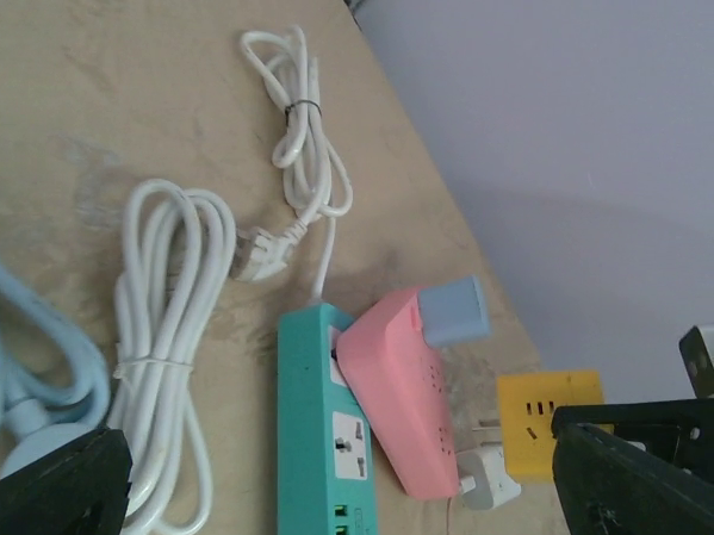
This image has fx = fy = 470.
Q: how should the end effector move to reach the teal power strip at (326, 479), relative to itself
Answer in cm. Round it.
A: 1 cm left; 11 cm down; 9 cm forward
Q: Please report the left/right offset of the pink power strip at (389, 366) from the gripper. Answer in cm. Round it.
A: 3 cm right
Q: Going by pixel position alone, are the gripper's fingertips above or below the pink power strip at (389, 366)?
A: below
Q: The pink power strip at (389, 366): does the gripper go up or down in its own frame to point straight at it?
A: down
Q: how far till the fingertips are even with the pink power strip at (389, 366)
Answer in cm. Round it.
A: 14 cm
